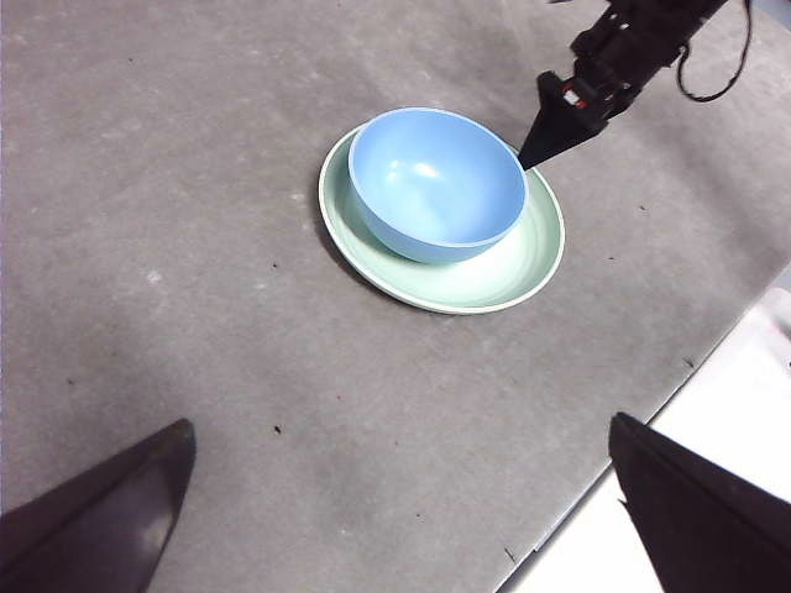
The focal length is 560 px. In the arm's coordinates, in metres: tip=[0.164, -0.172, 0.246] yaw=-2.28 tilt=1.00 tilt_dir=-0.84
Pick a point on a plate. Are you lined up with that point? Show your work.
Plate: at (519, 260)
Where the gripper would land if it went straight down: below the image
Gap right in the image ≈ 0.138 m
Gap up in the image ≈ 0.249 m
Image right, in the arm's axes = (cos(yaw), sin(yaw)) = (cos(-2.28), sin(-2.28)) = (-0.651, -0.759)
Image up, in the arm's axes = (-sin(yaw), cos(yaw)) = (0.759, -0.651)
Move = gap right × image right + gap up × image up = 0.138 × (-0.651, -0.759) + 0.249 × (0.759, -0.651) = (0.099, -0.267) m
New position = tip + move = (0.164, -0.172) + (0.099, -0.267) = (0.263, -0.439) m
Length of the move = √(0.099² + (-0.267)²) = 0.285 m
Lined up (within 0.02 m)? 0.285 ≥ 0.02, so no
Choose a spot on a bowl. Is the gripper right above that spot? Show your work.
Bowl: at (435, 184)
Where the gripper would land if it went straight down: below the image
Gap right in the image ≈ 0.065 m
Gap up in the image ≈ 0.306 m
Image right, in the arm's axes = (cos(yaw), sin(yaw)) = (cos(-2.28), sin(-2.28)) = (-0.651, -0.759)
Image up, in the arm's axes = (-sin(yaw), cos(yaw)) = (0.759, -0.651)
Move = gap right × image right + gap up × image up = 0.065 × (-0.651, -0.759) + 0.306 × (0.759, -0.651) = (0.190, -0.249) m
New position = tip + move = (0.164, -0.172) + (0.190, -0.249) = (0.354, -0.421) m
Length of the move = √(0.190² + (-0.249)²) = 0.313 m
Lined up (within 0.02 m)? 0.313 ≥ 0.02, so no
